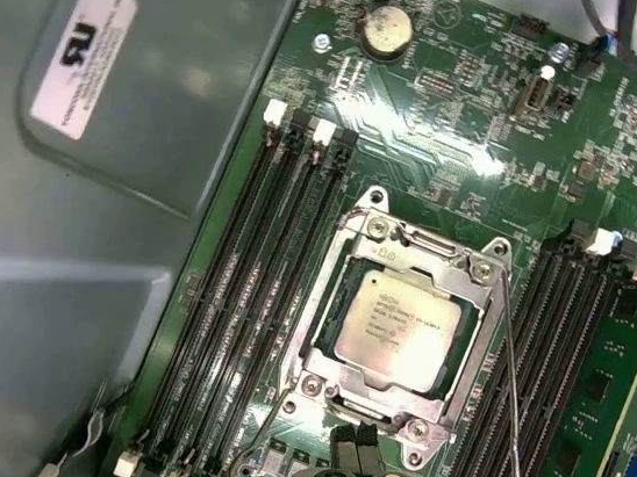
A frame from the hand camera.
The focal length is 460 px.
The estimated depth of the coin battery seen at x=387, y=28 from the camera is 19.4 centimetres.
The cpu cover seen at x=399, y=330 is at a depth of 18.1 centimetres.
The green module seen at x=598, y=404 has a depth from the camera of 16.7 centimetres.
In camera coordinates, the point at x=617, y=474 has a depth of 18.6 centimetres.
The range from the camera to the point at x=154, y=359 is 18.7 centimetres.
The distance from the grey case wall seen at x=79, y=266 to the green module seen at x=598, y=404 is 18.0 centimetres.
The distance between the lens and the point at x=386, y=29 is 19.4 centimetres.
